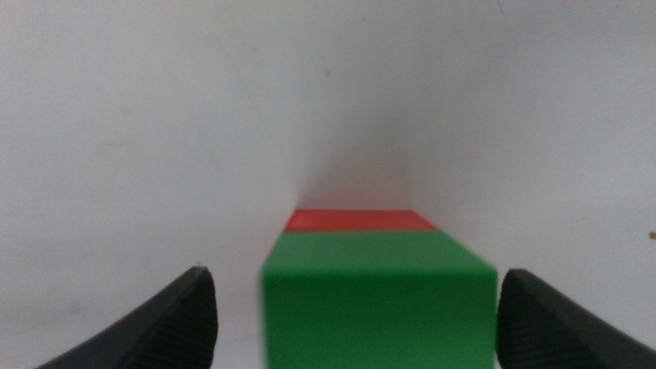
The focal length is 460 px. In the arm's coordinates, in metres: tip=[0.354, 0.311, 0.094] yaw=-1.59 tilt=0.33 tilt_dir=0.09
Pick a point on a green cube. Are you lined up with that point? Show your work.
Green cube: pixel (379, 306)
Spot straight below the gripper: (354, 307)
Error right in the image ~ 0.006 m
Error up in the image ~ 0.003 m
Image right, in the arm's axes = (cos(yaw), sin(yaw)) = (cos(-1.59), sin(-1.59)) = (-0.019, -1.000)
Image up, in the arm's axes = (-sin(yaw), cos(yaw)) = (1.000, -0.019)
Move = error right * image right + error up * image up = 0.006 * (-0.019, -1.000) + 0.003 * (1.000, -0.019) = (0.003, -0.006) m
Target = tip + move = (0.354, 0.311) + (0.003, -0.006) = (0.357, 0.305) m
Length of the move = sqrt(0.003**2 + (-0.006)**2) = 0.007 m
Lined up (within 0.02 m)? 0.007 < 0.02, so yes
